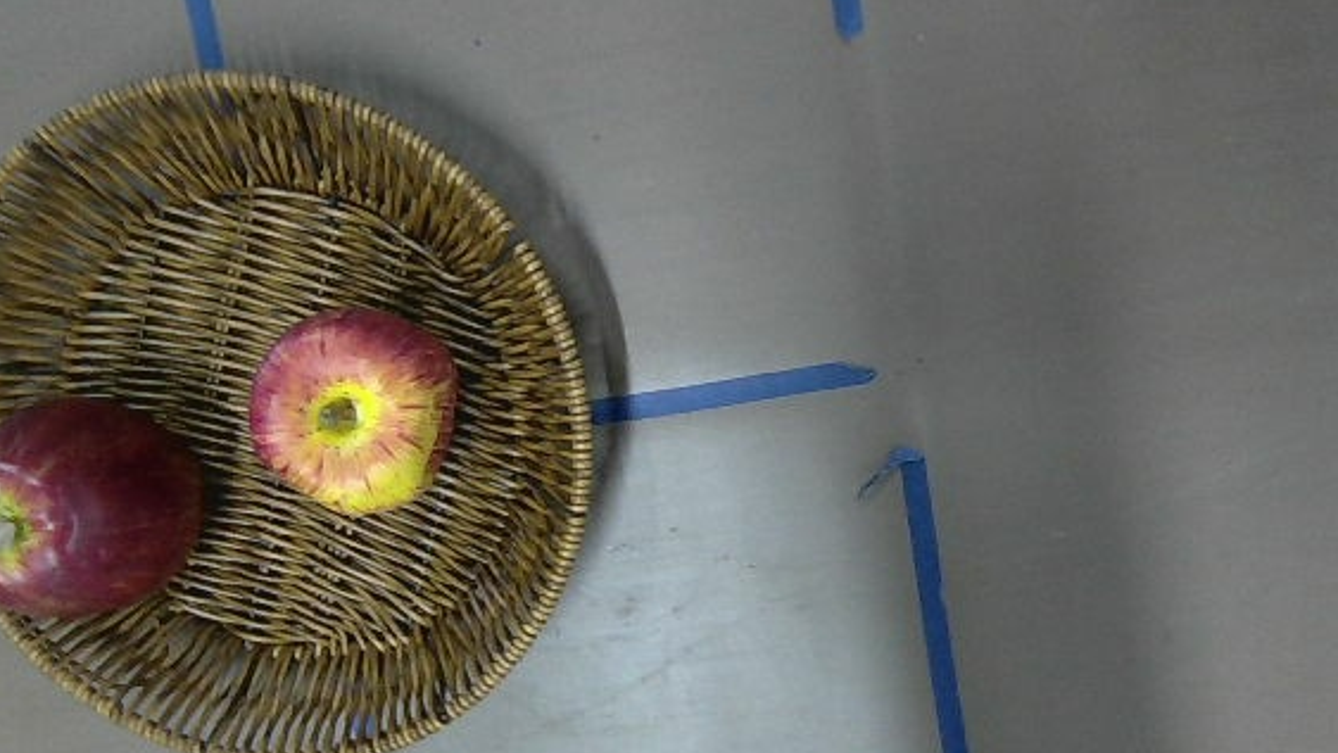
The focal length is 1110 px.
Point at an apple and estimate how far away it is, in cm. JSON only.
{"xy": [352, 390], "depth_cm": 36.6}
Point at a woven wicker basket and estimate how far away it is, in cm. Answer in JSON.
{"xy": [179, 217], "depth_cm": 41.6}
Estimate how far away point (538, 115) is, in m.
0.407
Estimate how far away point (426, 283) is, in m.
0.418
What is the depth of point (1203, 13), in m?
0.386
